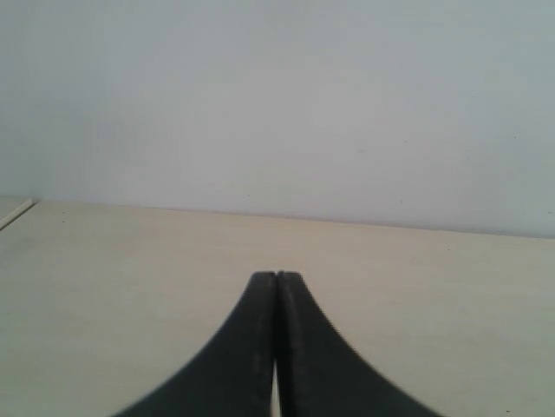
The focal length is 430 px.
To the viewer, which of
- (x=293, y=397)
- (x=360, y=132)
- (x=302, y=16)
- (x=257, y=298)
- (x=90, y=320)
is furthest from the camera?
(x=360, y=132)

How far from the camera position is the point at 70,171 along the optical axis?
682 mm

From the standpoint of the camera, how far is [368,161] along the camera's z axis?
2.129 ft

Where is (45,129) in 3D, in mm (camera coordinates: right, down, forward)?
(-348, -90, 651)

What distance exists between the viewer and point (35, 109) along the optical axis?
637 mm

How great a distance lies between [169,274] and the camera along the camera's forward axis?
53.4 cm

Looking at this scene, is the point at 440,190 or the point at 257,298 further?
the point at 440,190

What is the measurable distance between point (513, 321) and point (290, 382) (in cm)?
50.7

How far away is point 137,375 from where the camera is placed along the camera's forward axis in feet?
1.266

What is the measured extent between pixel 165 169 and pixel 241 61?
210 mm

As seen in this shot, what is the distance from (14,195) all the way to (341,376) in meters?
0.774

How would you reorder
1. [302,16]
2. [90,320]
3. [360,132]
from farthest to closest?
[360,132]
[302,16]
[90,320]

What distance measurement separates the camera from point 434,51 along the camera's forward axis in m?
0.571

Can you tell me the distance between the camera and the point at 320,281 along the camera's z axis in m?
0.538

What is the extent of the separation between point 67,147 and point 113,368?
0.394m

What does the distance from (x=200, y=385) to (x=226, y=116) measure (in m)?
0.580

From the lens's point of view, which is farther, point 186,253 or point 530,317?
point 186,253

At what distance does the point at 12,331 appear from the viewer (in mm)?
428

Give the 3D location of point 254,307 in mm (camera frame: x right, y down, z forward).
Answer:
(-5, 26, 94)

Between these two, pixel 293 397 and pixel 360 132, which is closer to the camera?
pixel 293 397

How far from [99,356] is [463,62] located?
55.6 centimetres

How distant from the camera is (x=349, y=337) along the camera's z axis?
1.468 ft

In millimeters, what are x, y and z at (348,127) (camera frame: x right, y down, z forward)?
(106, -91, 625)
